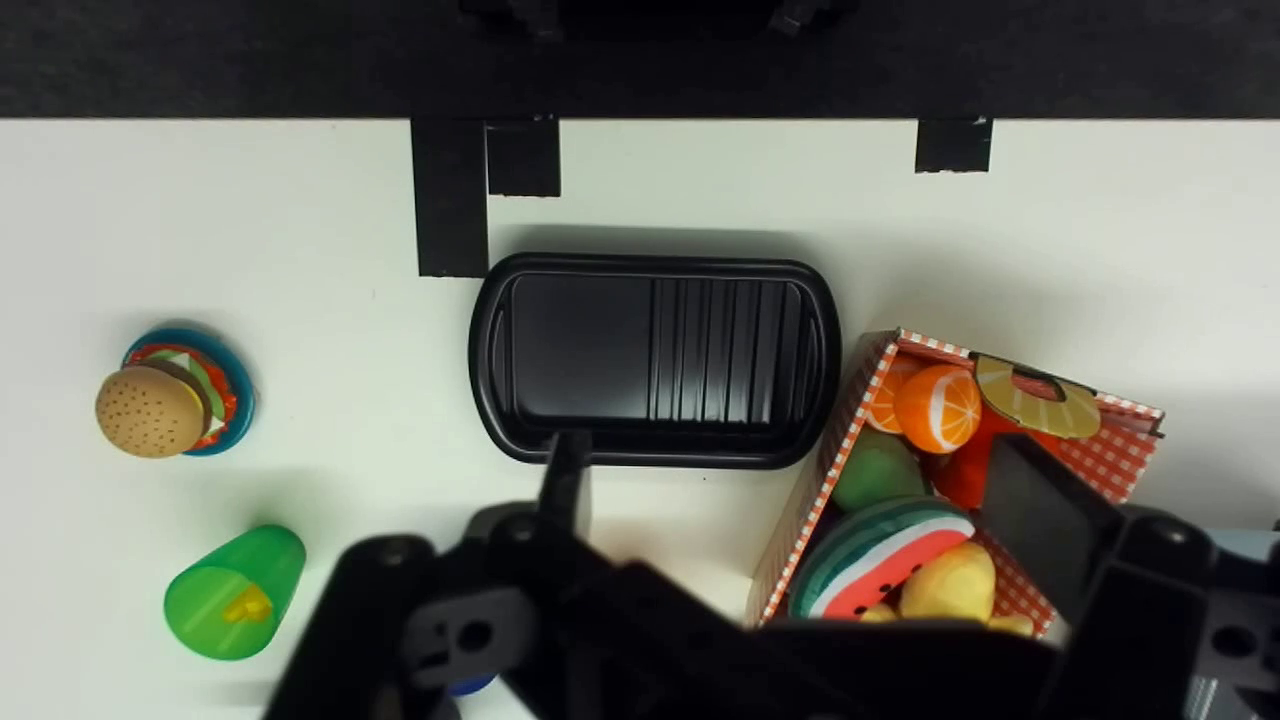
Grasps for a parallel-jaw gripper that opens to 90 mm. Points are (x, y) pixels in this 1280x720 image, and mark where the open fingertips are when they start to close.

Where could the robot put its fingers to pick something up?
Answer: [[189, 555], [289, 628]]

